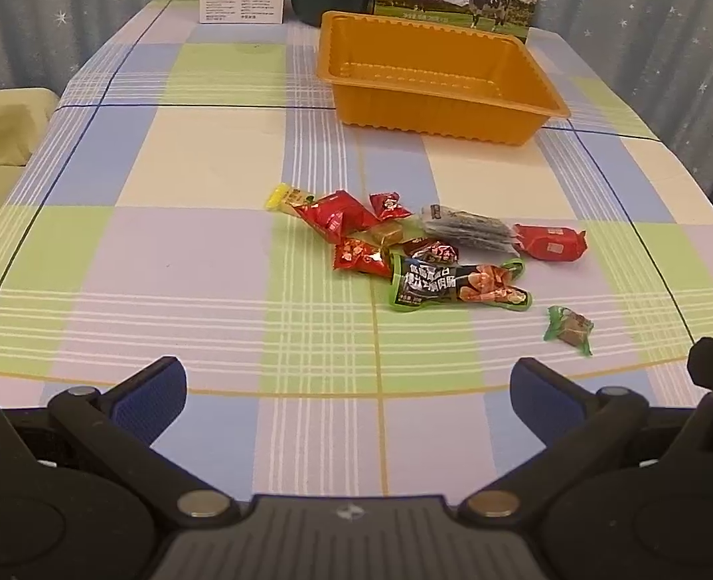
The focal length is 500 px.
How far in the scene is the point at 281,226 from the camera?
0.407m

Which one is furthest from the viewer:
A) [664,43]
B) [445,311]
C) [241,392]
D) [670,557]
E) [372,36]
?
[664,43]

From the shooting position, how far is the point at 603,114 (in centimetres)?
62.6

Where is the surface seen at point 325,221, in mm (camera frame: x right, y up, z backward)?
(-24, 52, -378)

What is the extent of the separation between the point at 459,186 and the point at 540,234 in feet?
0.344

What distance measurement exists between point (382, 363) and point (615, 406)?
0.830 feet

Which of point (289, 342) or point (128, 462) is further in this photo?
point (289, 342)

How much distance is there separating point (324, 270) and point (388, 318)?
6.3 centimetres

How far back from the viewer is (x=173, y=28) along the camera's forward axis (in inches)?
25.40

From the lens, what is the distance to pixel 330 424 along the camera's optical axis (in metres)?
0.302

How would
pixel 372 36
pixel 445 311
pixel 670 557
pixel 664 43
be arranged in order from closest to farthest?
pixel 670 557 < pixel 445 311 < pixel 372 36 < pixel 664 43

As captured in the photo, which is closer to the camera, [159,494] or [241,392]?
[159,494]

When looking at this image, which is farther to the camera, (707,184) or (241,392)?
(707,184)

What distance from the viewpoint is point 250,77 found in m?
0.561

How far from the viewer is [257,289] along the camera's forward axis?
14.25 inches

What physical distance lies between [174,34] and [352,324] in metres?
0.555

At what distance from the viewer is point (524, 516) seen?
60mm

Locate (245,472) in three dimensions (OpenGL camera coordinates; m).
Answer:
(-0.065, -0.108, -0.274)

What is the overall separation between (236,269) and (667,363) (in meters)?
0.363

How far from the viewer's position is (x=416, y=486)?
281mm

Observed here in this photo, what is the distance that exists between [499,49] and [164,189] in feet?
1.533

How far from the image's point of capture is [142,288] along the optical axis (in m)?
0.347

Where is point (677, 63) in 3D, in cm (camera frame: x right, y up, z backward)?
(86.6, 57.8, -101.5)
